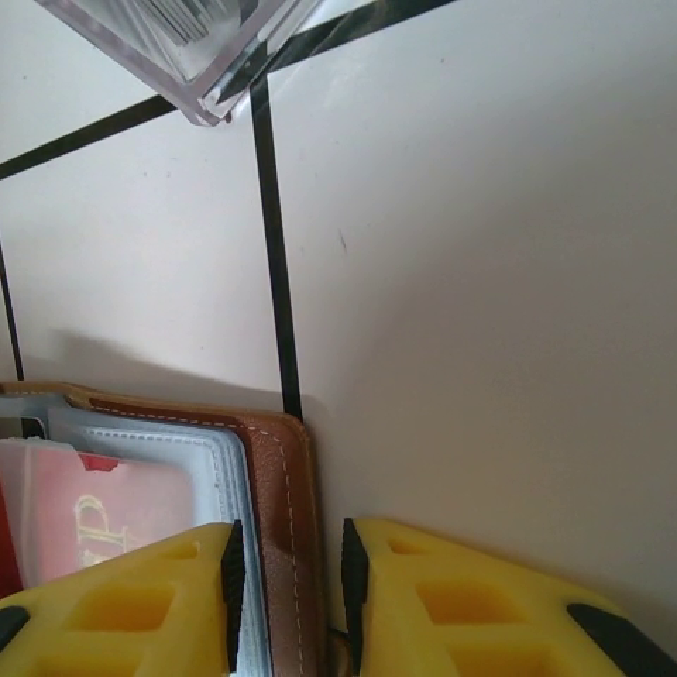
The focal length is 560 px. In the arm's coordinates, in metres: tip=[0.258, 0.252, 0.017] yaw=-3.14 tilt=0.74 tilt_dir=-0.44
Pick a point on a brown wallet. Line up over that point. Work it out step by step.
Brown wallet: pixel (274, 437)
Spot straight below the gripper: (297, 547)
Offset right in the image ~ -0.004 m
Offset up in the image ~ 0.019 m
Image right, in the arm's axes = (cos(yaw), sin(yaw)) = (cos(-3.14), sin(-3.14)) = (-1.000, -0.002)
Image up, in the arm's axes = (-sin(yaw), cos(yaw)) = (0.002, -1.000)
Move = offset right * image right + offset up * image up = -0.004 * (-1.000, -0.002) + 0.019 * (0.002, -1.000) = (0.004, -0.019) m
Target = tip + move = (0.258, 0.252) + (0.004, -0.019) = (0.262, 0.233) m
Length of the move = sqrt(0.004**2 + (-0.019)**2) = 0.019 m
Lined up to begin with (within 0.02 m)? 0.019 < 0.02, so yes
